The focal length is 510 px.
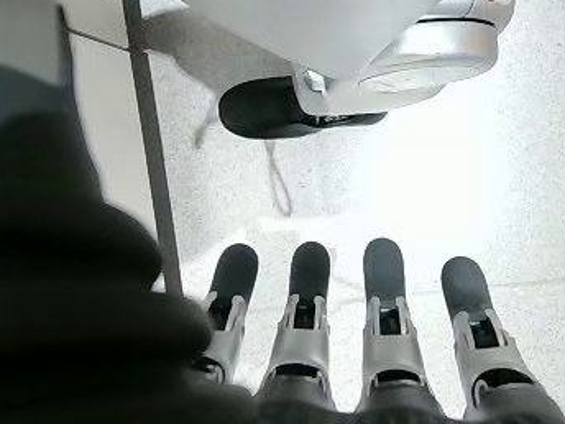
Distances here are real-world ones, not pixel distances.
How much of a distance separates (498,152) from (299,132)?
23.3 centimetres

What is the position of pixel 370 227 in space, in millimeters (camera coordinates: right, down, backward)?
(105, 18, -606)

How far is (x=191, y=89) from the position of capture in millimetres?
592

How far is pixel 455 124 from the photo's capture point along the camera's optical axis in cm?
57.5

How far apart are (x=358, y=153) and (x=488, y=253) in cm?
19.1

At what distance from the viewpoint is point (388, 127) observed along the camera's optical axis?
0.584 meters

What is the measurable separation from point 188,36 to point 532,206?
43.9 cm

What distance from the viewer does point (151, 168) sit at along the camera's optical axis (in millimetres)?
572

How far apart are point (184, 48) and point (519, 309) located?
19.27 inches

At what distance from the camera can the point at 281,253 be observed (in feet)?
2.047

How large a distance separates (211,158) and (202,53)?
120 mm

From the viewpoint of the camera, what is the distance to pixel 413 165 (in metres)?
0.589

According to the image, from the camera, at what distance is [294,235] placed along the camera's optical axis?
0.618 meters

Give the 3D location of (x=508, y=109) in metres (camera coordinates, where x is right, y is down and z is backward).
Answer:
(0.260, -0.118, -0.567)

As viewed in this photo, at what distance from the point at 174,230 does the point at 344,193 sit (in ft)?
0.673

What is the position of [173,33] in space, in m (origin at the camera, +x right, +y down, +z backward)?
(-0.121, -0.201, -0.577)

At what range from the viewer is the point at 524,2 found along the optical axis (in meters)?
0.546

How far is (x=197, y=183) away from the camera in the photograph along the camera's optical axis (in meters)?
0.618
